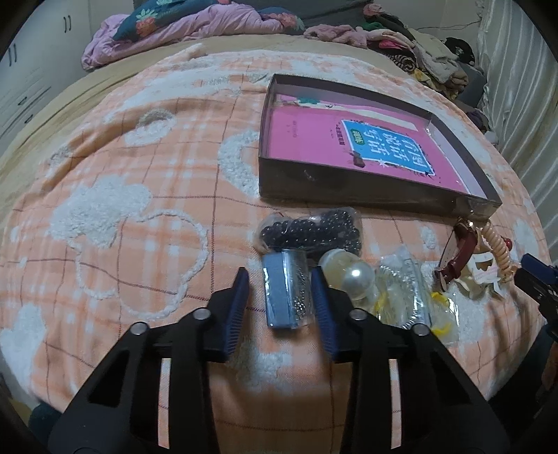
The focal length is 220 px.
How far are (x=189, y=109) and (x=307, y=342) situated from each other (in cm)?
28.5

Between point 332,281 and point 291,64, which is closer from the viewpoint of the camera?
point 332,281

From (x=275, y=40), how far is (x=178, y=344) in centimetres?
117.5

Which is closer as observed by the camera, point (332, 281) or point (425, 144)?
point (332, 281)

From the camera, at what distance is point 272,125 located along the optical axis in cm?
23.6

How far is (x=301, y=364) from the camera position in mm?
109

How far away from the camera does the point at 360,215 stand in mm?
172

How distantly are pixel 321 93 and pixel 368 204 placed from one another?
0.225 m

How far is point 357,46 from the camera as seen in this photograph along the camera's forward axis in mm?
962

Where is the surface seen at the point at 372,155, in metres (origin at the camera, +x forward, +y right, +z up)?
(0.220, 0.108, 0.076)

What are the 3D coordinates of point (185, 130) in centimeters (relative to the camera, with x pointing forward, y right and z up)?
(22.0, -11.0, 10.8)

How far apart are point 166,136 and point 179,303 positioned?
19.2cm

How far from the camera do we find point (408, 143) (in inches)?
9.94

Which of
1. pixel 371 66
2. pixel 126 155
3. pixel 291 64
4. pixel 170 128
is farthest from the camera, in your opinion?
pixel 371 66

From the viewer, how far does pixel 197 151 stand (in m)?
0.201

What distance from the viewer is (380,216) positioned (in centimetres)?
17.3

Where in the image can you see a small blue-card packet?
[284,291]

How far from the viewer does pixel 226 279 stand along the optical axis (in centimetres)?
13.2
